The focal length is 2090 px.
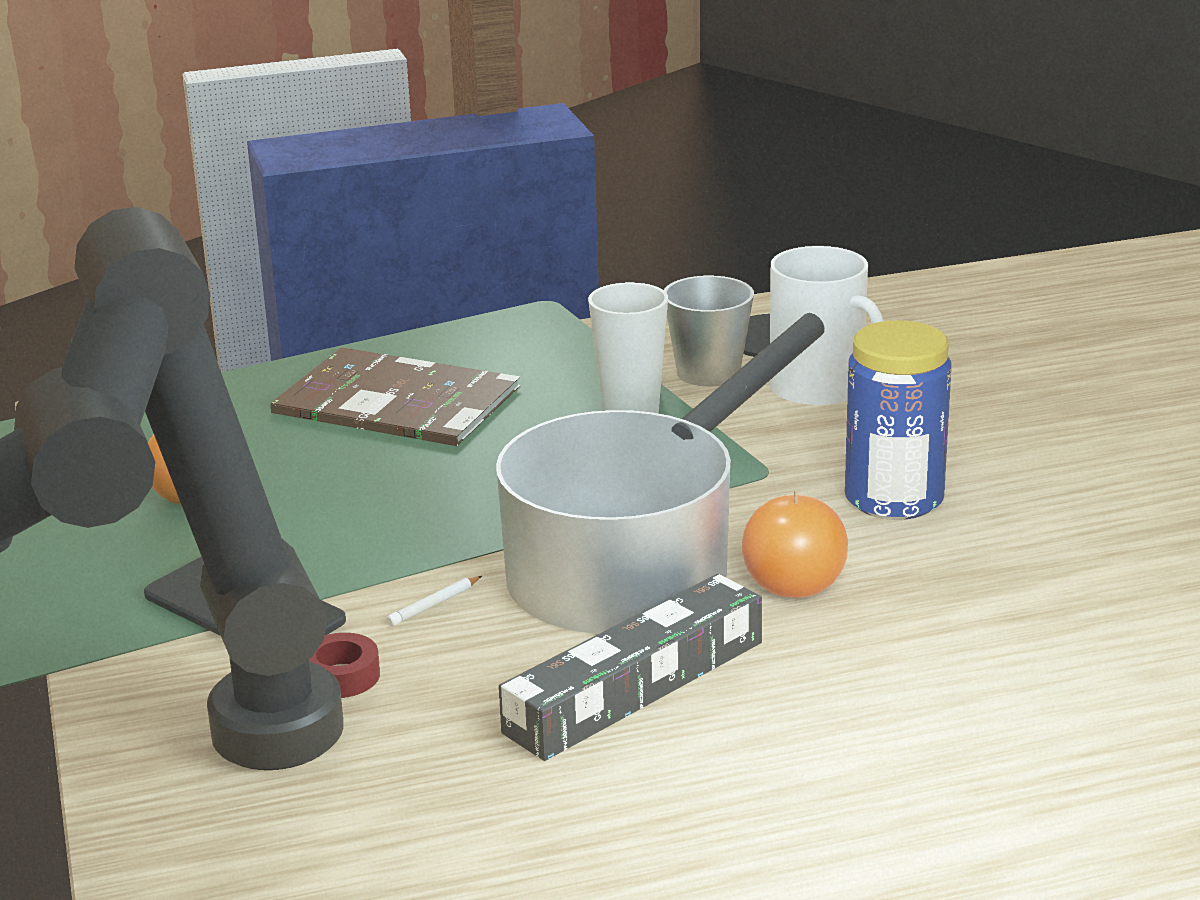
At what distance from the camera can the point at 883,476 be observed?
1604mm

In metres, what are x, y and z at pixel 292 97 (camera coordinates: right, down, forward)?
(-0.508, -0.582, 3.452)

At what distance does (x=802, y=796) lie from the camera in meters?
1.316

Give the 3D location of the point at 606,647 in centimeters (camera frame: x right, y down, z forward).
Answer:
(0.4, 13.2, 140.1)

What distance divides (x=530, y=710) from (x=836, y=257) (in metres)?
0.637

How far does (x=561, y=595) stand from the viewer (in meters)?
1.483

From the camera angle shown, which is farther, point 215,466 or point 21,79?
point 21,79

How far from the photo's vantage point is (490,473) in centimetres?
170.9

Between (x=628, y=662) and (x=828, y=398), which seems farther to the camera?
(x=828, y=398)

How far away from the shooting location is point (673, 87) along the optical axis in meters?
5.702

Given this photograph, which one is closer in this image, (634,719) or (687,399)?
(634,719)

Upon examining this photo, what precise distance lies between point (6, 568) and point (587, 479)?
1.470ft

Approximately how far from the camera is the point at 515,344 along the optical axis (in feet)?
6.346

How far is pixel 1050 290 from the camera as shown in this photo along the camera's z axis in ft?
6.612

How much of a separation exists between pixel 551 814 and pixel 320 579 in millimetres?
342

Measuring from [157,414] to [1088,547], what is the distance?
72.2 cm

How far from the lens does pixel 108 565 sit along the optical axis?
5.227 feet
